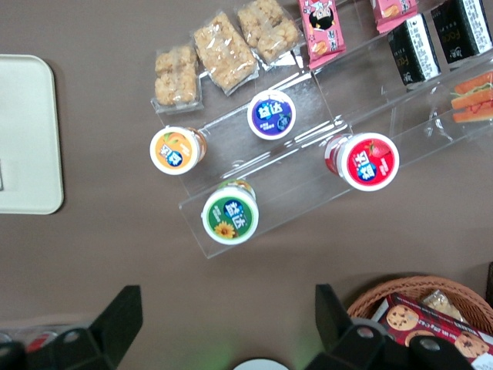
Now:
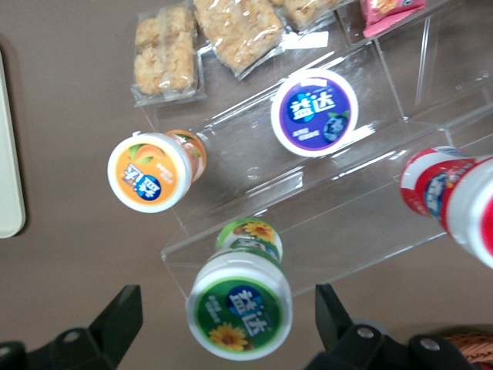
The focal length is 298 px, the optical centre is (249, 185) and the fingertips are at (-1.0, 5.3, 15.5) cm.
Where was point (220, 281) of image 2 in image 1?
[220, 198]
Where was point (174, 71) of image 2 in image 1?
[183, 89]
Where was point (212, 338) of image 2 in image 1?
[216, 231]
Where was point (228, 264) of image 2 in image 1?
[224, 190]
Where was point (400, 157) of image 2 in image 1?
[324, 141]
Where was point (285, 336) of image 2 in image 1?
[254, 228]
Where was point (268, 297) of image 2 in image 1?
[245, 206]
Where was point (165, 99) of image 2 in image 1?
[176, 108]
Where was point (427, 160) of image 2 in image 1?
[335, 141]
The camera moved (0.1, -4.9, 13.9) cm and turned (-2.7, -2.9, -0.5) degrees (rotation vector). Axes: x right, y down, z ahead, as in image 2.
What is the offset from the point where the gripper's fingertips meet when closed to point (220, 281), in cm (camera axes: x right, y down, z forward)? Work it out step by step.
Same point in image 1: (220, 198)
Lens distortion: small
Without the rotation = (220, 198) rotated by (2.7, 2.9, 0.5) degrees = (235, 184)
Disparity in y = 184 - 281 = -97 px
Pixels from centre = 184 - 185 = -1 px
Depth = (focal length * move down - pixels from centre * move ahead) / disparity = (298 * (-4.9) - (-1) * 13.9) / (-97) = (-1460.2 - (-13.9)) / (-97) = -1446.3 / (-97) = 14.9 cm
Right of the camera = (x - centre x) * depth / focal length = (220 - 249) * 14.9 / 298 = -1.5 cm
Down from the camera = (y - centre y) * depth / focal length = (281 - 185) * 14.9 / 298 = 4.8 cm
Offset = (right, down, depth) - fingertips = (-1.5, 4.8, 14.9) - (-1.0, 5.3, 15.5) = (-0.5, -0.5, -0.6) cm
Between the fingers? yes
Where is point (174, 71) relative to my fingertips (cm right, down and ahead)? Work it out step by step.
Same point in image 1: (183, 89)
Lens distortion: small
Without the rotation = (183, 89) rotated by (2.7, 2.9, 0.5) degrees = (199, 74)
Disparity in x = 199 - 174 = 25 px
Pixels from centre = 199 - 249 = -50 px
Depth = (focal length * move right - pixels from centre * move ahead) / disparity = (298 * 0.1 - (-50) * 13.9) / 25 = (29.8 - (-695)) / 25 = 724.8 / 25 = 29.0 cm
Right of the camera = (x - centre x) * depth / focal length = (174 - 249) * 29.0 / 298 = -7.3 cm
Down from the camera = (y - centre y) * depth / focal length = (71 - 185) * 29.0 / 298 = -11.1 cm
Offset = (right, down, depth) - fingertips = (-7.3, -11.1, 29.0) - (-1.0, 5.3, 15.5) = (-6.3, -16.4, 13.5) cm
Between the fingers? no
